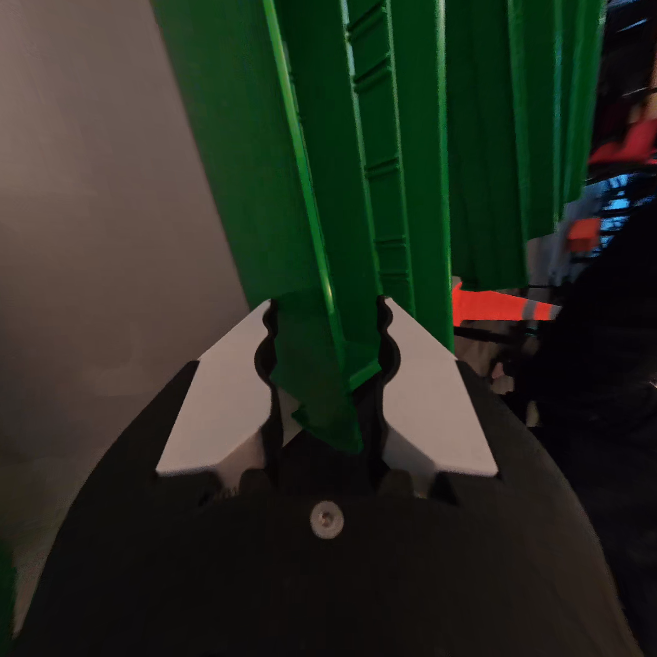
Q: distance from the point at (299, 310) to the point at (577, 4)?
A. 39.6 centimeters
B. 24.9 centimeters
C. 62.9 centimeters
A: A.
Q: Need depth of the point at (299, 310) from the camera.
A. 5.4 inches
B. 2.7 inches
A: A.
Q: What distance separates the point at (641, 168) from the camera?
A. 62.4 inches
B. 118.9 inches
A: A.
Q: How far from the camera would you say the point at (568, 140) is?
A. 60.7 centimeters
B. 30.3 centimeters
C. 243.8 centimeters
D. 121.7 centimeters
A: B.
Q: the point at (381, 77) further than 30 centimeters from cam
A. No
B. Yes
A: A.
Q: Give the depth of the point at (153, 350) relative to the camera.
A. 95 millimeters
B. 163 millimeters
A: B.
